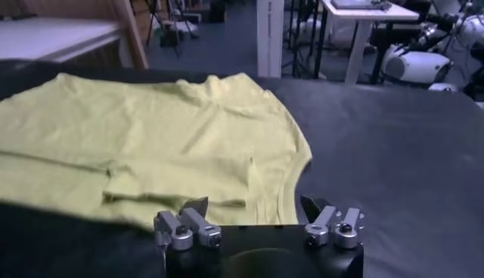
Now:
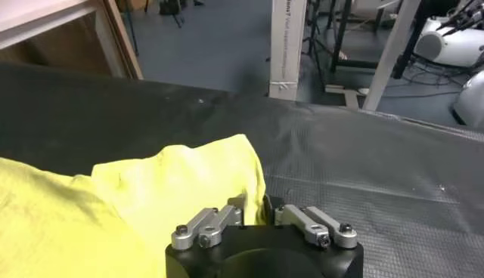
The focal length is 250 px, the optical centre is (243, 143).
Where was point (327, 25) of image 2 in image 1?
[309, 53]
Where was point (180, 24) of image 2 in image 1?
[179, 54]
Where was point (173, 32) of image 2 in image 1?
[173, 61]
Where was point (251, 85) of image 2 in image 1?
hidden
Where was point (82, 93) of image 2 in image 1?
[137, 75]
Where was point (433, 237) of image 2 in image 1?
[331, 119]
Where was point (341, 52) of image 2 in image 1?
[321, 73]
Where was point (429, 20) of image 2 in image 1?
[392, 45]
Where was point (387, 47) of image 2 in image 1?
[350, 62]
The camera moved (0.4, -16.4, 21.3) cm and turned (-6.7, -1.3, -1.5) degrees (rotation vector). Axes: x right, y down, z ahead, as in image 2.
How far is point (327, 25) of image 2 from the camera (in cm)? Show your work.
In image 1: (309, 53)
Lens distortion: small
Without the rotation = (309, 53) rotated by (6.7, 1.3, 1.5) degrees = (322, 20)
Shift in x = 322 − 327 = -5 px, too small to triangulate
Estimated depth ≈ 269.3 cm
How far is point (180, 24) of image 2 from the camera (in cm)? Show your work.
In image 1: (179, 54)
Lens distortion: small
Without the rotation = (179, 54) rotated by (6.7, 1.3, 1.5) degrees = (185, 18)
Shift in y = 18 − 24 = -6 px, too small to triangulate
Estimated depth ≈ 290.9 cm
